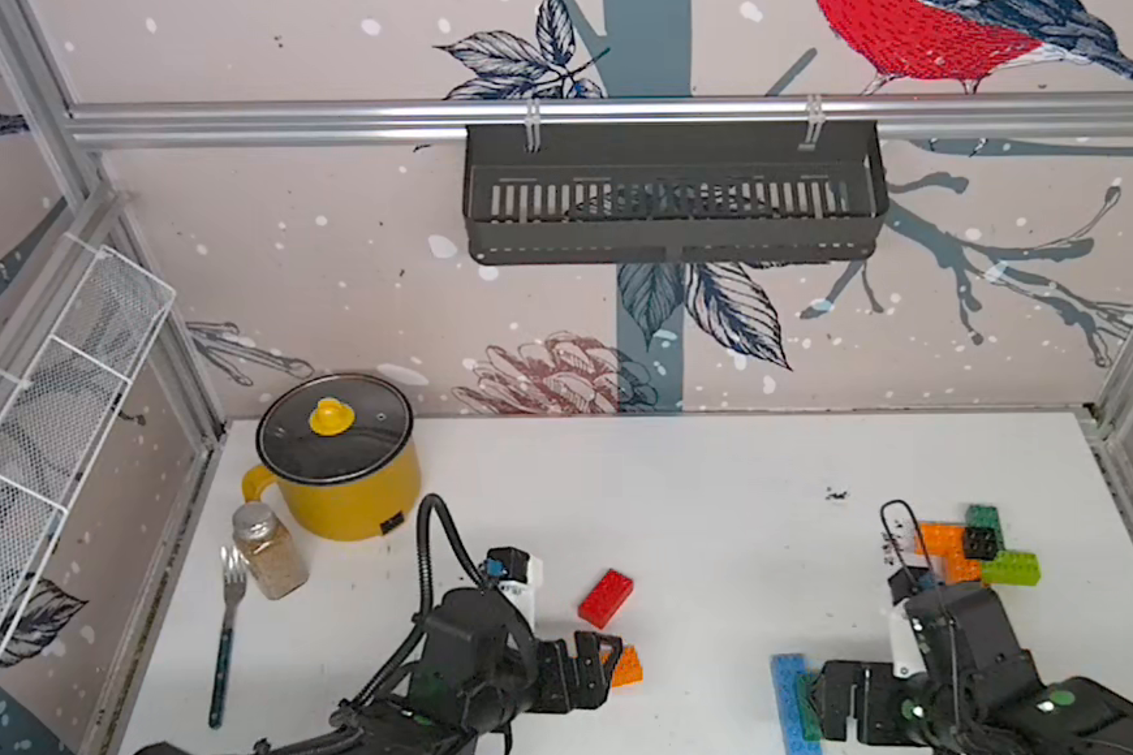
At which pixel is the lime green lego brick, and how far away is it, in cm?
(1009, 568), 103.3 cm
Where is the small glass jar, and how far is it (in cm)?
(275, 565), 102.0 cm
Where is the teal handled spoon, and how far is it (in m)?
(233, 570), 1.074 m
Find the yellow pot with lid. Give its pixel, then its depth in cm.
(335, 453), 111.1 cm
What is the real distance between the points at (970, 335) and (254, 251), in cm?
87.2
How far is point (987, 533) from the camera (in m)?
1.040
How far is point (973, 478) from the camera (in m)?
1.166
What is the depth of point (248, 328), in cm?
117.3
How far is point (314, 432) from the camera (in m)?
1.048
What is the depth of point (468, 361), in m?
1.214
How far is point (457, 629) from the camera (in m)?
0.705
